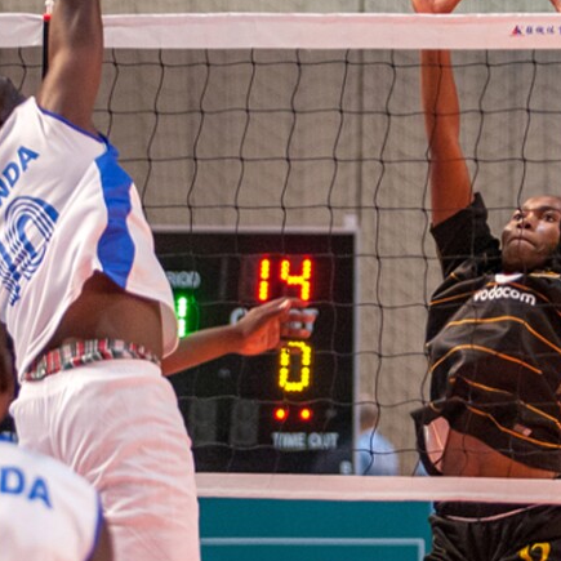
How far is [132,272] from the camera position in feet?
22.8

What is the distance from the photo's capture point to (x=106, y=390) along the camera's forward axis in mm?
6656

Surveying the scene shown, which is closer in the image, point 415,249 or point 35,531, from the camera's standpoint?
point 35,531

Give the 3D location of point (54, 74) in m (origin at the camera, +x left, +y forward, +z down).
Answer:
(0.52, 7.20, -0.48)

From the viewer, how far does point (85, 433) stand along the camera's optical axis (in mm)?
6650

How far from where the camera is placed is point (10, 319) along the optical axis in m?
7.13

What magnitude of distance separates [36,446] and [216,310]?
756 centimetres

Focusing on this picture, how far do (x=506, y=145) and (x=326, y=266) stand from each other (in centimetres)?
721

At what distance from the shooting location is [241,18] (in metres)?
9.77

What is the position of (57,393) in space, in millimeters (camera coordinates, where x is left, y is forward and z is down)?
(482, 6739, 245)

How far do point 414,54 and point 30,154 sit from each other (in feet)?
45.3

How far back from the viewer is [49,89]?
23.5 feet

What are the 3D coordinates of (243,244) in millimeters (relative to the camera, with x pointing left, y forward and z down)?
(177, 14719, -171)

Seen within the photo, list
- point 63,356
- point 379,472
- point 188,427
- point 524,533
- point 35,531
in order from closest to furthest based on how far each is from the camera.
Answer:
point 35,531 → point 63,356 → point 524,533 → point 188,427 → point 379,472

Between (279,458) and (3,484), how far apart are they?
971cm

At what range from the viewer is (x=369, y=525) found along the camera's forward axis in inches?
589

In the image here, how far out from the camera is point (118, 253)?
6.92 m

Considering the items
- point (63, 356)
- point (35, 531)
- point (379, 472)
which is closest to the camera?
point (35, 531)

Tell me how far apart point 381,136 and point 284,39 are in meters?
11.6

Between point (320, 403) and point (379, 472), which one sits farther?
point (379, 472)

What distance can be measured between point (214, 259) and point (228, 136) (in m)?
6.97

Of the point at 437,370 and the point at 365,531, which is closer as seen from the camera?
the point at 437,370

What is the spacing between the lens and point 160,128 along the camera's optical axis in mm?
21709
